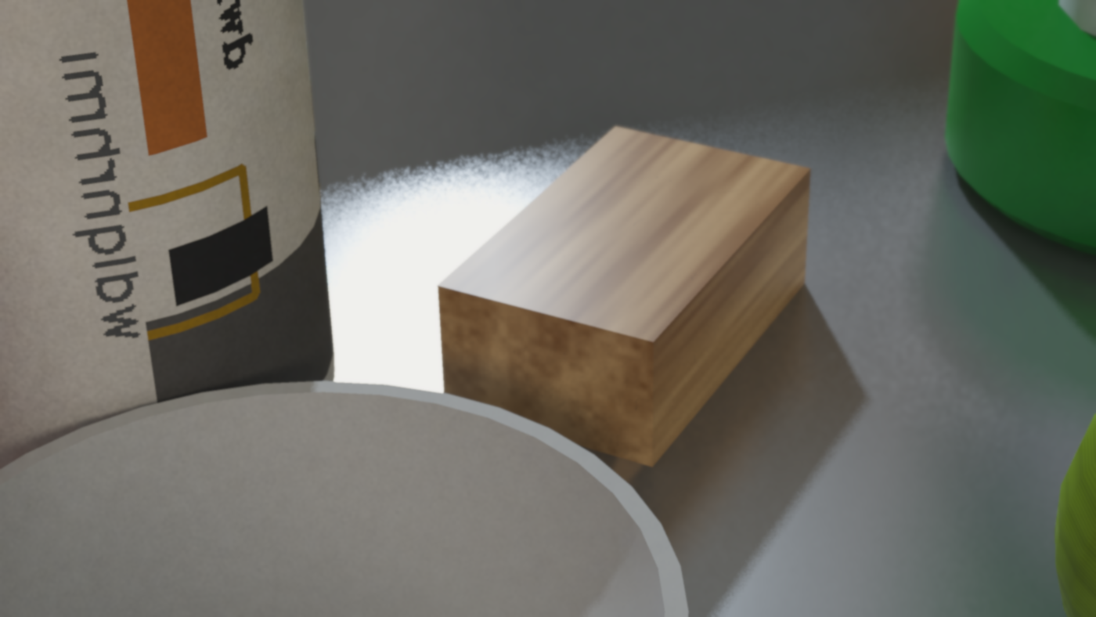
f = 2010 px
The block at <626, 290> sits 325mm from the camera.
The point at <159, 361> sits 300mm from the camera.
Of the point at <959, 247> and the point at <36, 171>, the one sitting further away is the point at <959, 247>.
